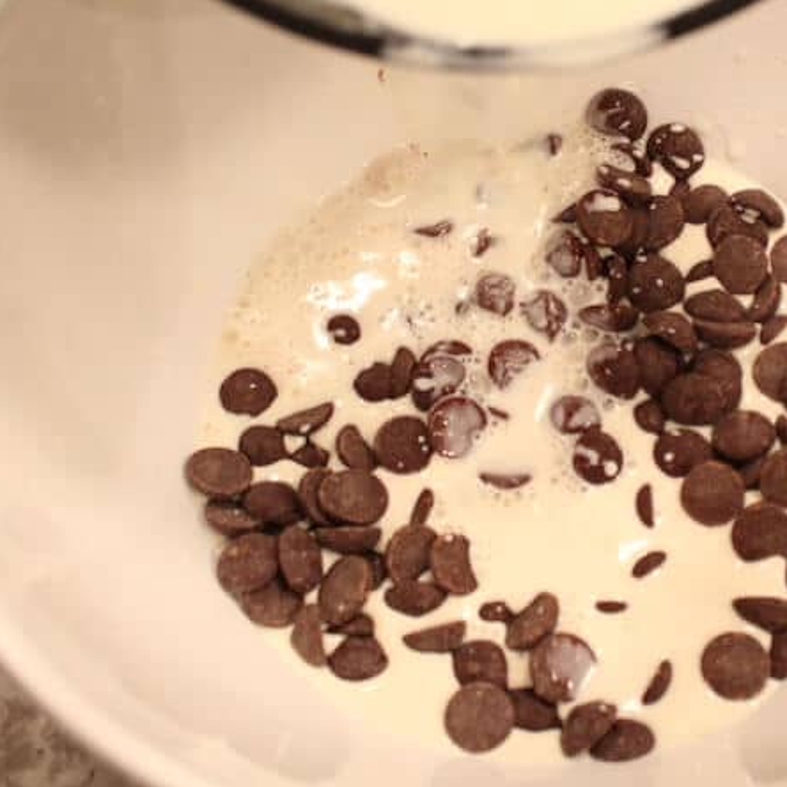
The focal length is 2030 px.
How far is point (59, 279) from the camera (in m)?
0.389
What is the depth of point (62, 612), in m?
0.348
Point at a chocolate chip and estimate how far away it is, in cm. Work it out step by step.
Position in the image: (353, 497)
Endpoints: (318, 490), (387, 504)
Size in pixels = sqrt((387 - 318)**2 + (504 - 490)**2) = 70 px
Actual size ~ 1.4 cm
Depth = focal length * actual size / size in pixels = 2030 * 1.4 / 70 = 40.6 cm
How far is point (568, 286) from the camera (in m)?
0.438
